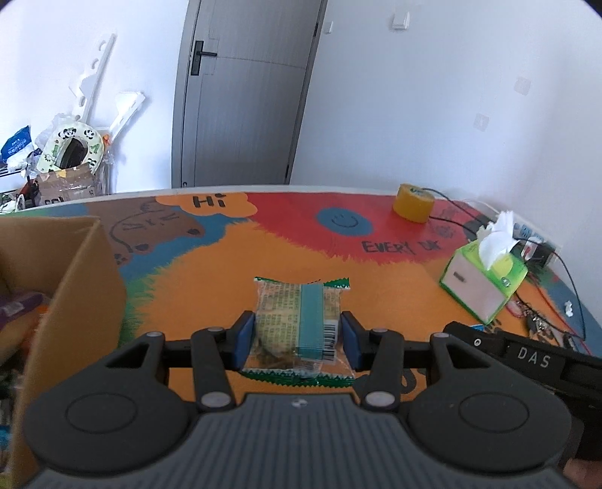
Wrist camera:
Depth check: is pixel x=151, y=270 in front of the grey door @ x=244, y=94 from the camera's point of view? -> yes
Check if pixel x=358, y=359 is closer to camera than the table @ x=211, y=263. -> yes
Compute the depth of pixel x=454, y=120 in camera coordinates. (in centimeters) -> Pixel x=454, y=120 sits about 76.6cm away.
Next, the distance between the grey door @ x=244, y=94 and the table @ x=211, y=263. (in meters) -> Around 1.645m.
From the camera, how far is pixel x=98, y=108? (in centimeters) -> Approximately 120.6cm.
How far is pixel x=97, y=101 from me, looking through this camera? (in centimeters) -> That's 117.9cm.
